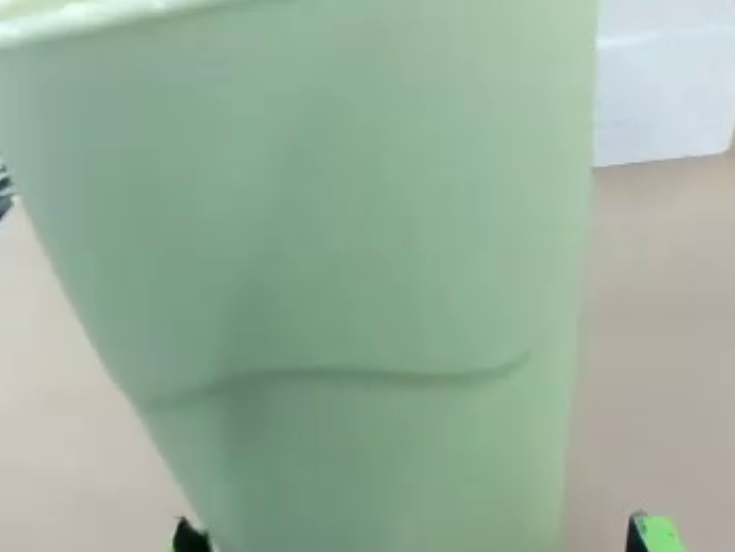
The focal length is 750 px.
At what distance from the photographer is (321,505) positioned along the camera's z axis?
0.330ft

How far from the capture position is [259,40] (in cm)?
6.2

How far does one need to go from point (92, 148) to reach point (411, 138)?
0.03m

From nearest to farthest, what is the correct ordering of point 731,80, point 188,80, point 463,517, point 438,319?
point 188,80 < point 438,319 < point 463,517 < point 731,80

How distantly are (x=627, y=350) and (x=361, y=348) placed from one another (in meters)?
0.19

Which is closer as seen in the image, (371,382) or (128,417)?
(371,382)

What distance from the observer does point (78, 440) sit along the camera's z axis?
0.26 m

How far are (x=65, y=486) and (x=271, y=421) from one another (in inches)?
7.24

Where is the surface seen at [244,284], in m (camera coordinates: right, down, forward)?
(-0.013, 0.001, 0.078)

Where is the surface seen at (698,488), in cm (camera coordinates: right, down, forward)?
(9.4, 6.1, 19.5)

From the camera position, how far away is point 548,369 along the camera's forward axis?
0.10m

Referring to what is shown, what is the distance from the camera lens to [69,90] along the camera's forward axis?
0.07 m

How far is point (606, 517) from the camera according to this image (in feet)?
0.64

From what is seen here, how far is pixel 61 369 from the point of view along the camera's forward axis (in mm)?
298

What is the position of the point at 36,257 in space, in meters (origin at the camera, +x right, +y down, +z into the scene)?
(-0.183, -0.012, 0.391)

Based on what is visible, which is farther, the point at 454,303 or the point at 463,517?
the point at 463,517

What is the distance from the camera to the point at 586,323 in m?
0.27

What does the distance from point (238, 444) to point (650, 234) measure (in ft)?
0.84

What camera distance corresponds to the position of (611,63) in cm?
31.8

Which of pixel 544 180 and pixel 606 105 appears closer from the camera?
pixel 544 180

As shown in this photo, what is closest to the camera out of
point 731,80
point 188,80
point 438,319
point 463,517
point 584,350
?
point 188,80

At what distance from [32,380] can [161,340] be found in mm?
242
